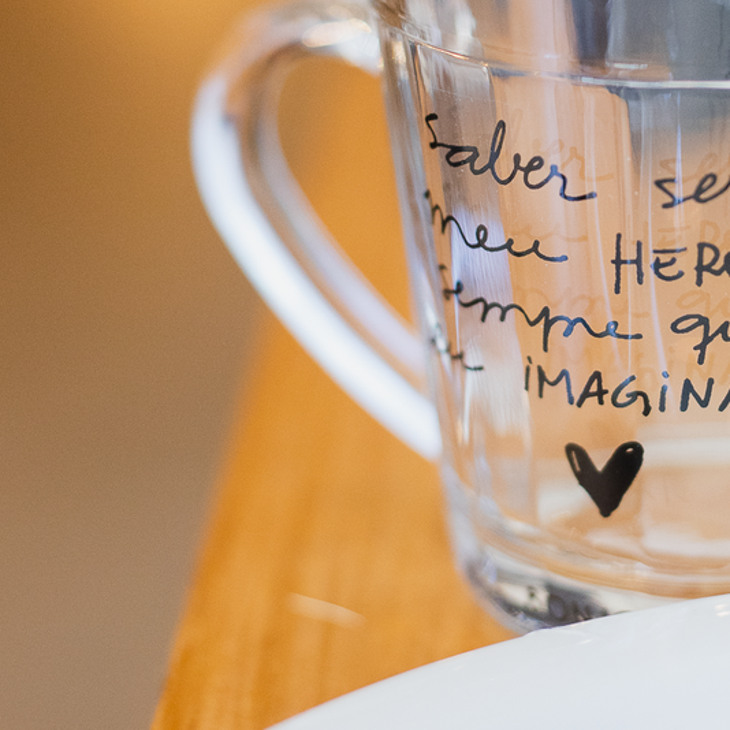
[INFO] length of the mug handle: 5.6 centimetres
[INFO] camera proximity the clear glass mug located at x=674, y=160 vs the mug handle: the clear glass mug
